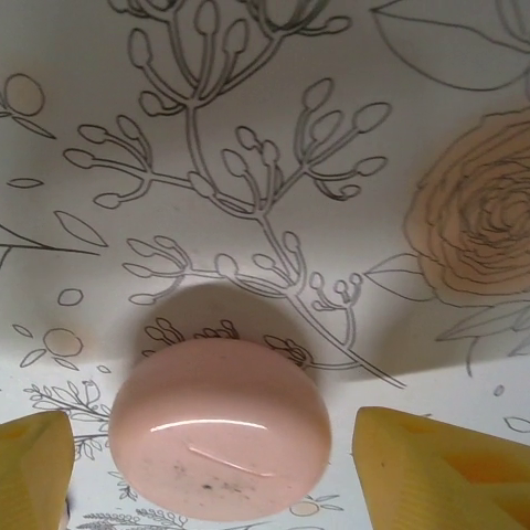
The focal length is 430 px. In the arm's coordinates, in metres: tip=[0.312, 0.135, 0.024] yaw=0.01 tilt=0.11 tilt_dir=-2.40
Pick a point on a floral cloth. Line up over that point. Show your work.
Floral cloth: at (18, 166)
Spot straight below the gripper: (214, 428)
Gap right in the image ≈ -0.036 m
Gap up in the image ≈ 0.054 m
Image right, in the arm's axes = (cos(yaw), sin(yaw)) = (cos(0.01), sin(0.01)) = (1.000, 0.010)
Image up, in the arm's axes = (-sin(yaw), cos(yaw)) = (-0.010, 1.000)
Move = gap right × image right + gap up × image up = -0.036 × (1.000, 0.010) + 0.054 × (-0.010, 1.000) = (-0.037, 0.054) m
Target = tip + move = (0.312, 0.135) + (-0.037, 0.054) = (0.275, 0.189) m
Distance to move = √((-0.037)² + 0.054²) = 0.065 m
Lined up before moving (within 0.02 m)? 0.065 ≥ 0.02, so no
